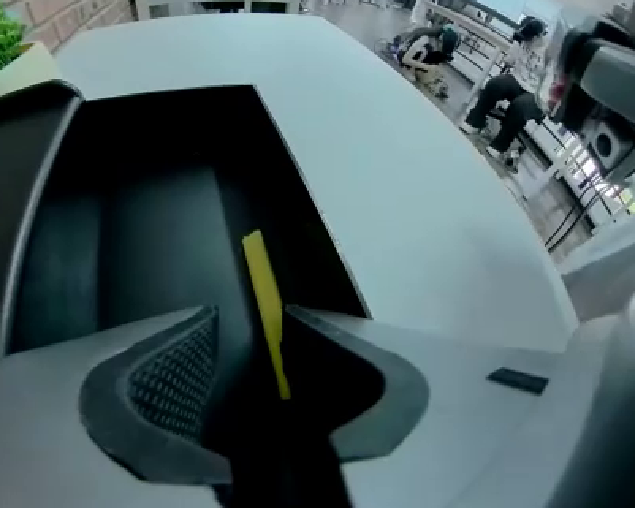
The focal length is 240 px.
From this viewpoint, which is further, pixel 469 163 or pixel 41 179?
pixel 469 163

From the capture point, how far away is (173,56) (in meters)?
0.231

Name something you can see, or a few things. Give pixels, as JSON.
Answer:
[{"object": "utility knife", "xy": [263, 282]}]

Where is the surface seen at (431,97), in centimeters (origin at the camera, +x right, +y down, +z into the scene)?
(121.4, -143.7, 203.1)

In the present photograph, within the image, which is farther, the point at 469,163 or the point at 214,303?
the point at 469,163

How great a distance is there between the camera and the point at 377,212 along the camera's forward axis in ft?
0.626

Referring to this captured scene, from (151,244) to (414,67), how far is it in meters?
2.950

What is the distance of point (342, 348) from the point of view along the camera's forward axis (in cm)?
7.7

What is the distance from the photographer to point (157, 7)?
0.570 meters

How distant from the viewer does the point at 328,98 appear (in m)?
0.250

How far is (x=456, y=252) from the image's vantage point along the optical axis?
0.639 feet

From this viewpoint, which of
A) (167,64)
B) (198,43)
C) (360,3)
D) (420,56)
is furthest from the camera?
(360,3)

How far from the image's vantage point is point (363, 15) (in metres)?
2.853

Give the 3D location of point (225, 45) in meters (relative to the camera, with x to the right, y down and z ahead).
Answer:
(-0.134, -0.337, 0.273)

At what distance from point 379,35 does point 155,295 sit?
392.0cm

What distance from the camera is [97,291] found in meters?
0.113

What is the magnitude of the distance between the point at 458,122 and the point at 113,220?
2551mm

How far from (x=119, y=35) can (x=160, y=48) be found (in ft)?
0.538
